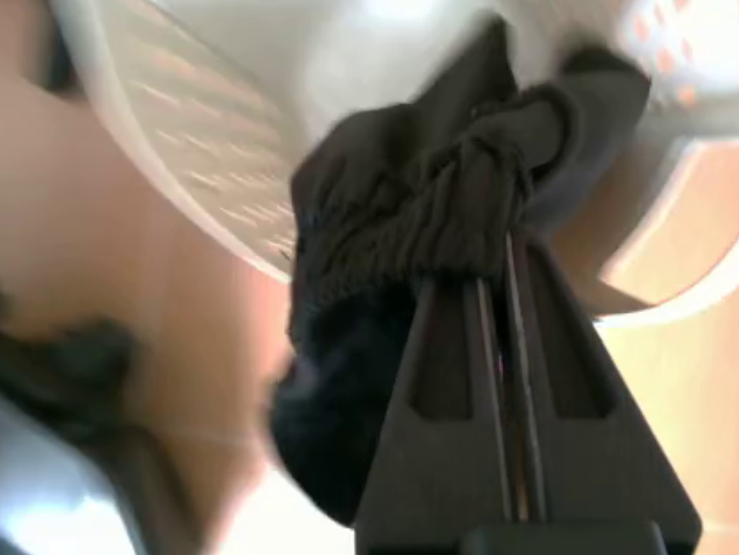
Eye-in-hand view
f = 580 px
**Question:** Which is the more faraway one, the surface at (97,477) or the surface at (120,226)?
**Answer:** The surface at (120,226).

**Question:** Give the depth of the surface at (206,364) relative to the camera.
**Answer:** 74.9 cm.

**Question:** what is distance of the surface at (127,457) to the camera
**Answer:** 55.3 cm.

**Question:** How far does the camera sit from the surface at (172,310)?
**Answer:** 74.6 cm.

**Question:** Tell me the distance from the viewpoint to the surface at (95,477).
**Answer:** 51.2 cm.

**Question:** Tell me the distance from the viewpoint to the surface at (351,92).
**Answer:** 67.3 cm.

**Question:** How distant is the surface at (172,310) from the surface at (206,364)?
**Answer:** 7.7 cm.

